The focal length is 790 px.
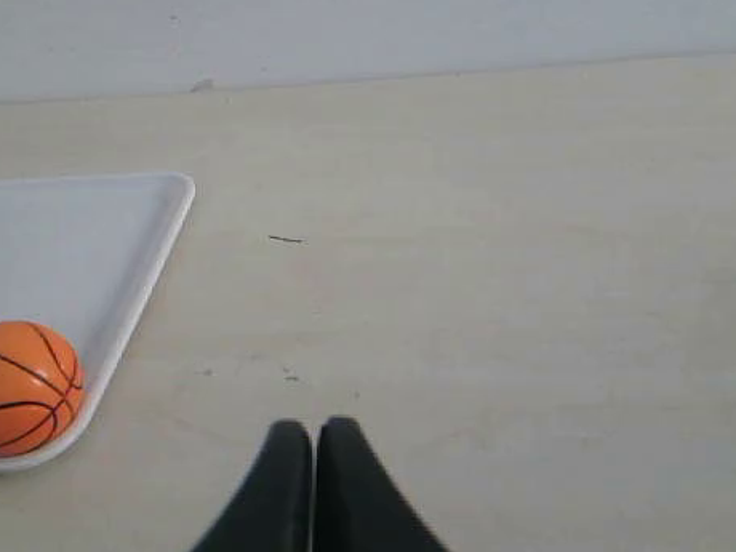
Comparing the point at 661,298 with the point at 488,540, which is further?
the point at 661,298

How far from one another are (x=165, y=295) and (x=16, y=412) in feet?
0.440

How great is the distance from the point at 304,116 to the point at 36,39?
10.15 inches

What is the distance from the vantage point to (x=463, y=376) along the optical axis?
38.0 centimetres

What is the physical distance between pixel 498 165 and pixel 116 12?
357mm

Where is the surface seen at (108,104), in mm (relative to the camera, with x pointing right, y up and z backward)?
(-231, 152, -690)

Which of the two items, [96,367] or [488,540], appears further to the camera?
[96,367]

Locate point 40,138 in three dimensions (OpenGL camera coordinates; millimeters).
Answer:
(-273, 115, -644)

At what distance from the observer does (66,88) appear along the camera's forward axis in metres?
0.704

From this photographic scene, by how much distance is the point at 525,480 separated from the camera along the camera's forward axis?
0.329 metres

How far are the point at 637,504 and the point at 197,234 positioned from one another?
30.7 centimetres

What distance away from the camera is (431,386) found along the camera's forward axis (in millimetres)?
377

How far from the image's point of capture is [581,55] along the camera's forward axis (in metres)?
0.651

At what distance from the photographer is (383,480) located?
0.098 meters

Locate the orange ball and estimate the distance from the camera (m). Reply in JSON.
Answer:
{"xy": [12, 386], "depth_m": 0.330}

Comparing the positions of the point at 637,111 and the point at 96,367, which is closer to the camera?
the point at 96,367

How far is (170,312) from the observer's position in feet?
1.440

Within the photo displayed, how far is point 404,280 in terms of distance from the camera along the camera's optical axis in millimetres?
444
